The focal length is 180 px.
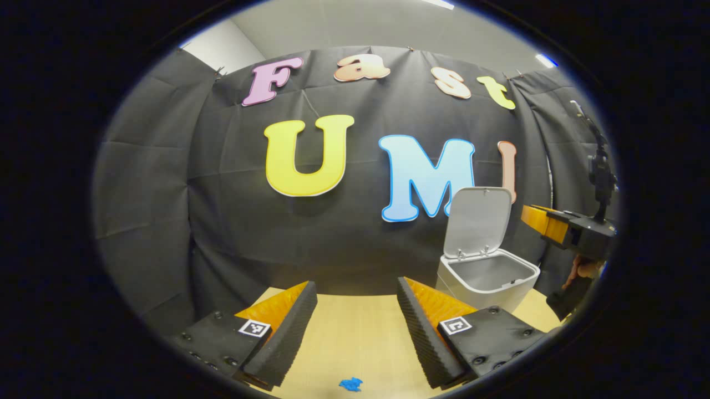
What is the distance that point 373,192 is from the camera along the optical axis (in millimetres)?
580

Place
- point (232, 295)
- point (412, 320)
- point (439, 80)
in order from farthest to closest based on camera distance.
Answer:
point (232, 295)
point (439, 80)
point (412, 320)

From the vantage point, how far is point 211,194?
0.566m

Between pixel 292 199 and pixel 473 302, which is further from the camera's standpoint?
pixel 292 199

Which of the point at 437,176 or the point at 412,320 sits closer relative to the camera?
the point at 412,320

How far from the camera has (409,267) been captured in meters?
0.626

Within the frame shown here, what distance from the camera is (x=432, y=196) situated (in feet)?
1.948

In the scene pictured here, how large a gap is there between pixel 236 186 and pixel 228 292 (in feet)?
2.035

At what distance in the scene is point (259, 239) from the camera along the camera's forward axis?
0.603 m

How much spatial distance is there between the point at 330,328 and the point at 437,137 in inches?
33.79

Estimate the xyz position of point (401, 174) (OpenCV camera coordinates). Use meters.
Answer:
(0.157, -0.116, 0.569)

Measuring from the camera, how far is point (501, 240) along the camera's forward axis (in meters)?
0.401

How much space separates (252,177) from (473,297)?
75.3 centimetres

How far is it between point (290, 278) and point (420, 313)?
26.68 inches

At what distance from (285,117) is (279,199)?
0.356 m

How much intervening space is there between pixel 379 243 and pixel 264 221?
429mm

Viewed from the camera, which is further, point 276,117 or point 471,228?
point 276,117

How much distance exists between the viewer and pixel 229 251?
60.6cm

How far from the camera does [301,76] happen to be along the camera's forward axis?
1.711 ft

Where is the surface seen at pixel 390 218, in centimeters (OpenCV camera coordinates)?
(12.4, 5.0, 58.8)

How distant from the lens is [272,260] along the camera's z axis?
616 millimetres

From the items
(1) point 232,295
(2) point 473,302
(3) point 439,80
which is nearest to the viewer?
(2) point 473,302

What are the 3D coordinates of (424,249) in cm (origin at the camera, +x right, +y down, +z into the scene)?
(26.9, 19.2, 62.3)
